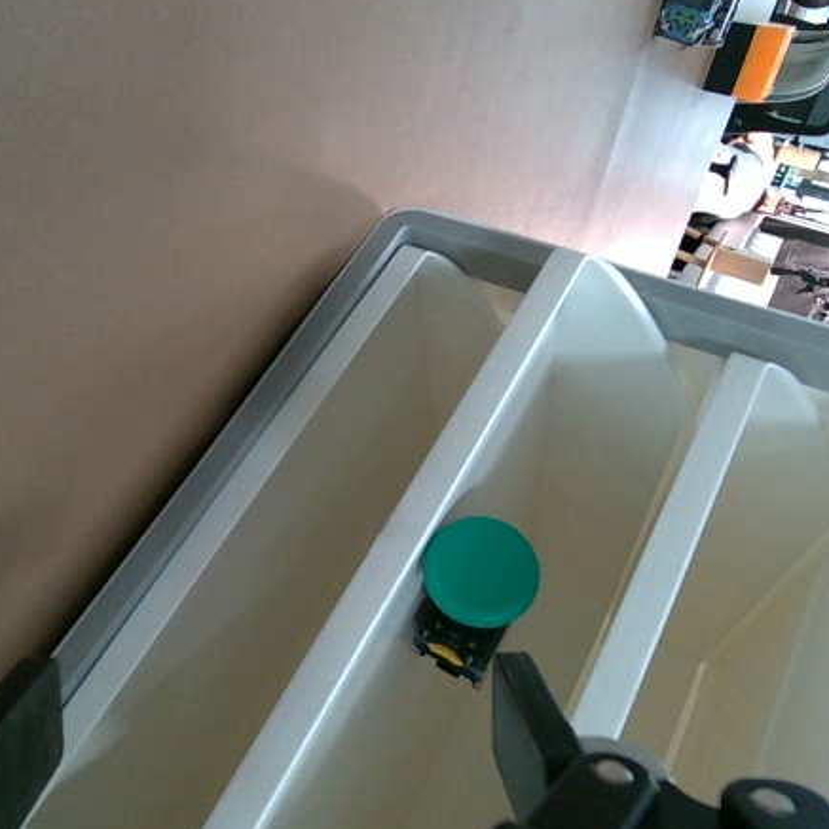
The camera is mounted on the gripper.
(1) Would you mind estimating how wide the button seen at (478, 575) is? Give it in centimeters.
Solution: 3.2 cm
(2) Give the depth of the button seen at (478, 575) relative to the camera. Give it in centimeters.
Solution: 22.4 cm
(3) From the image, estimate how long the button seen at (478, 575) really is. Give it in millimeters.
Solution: 52 mm
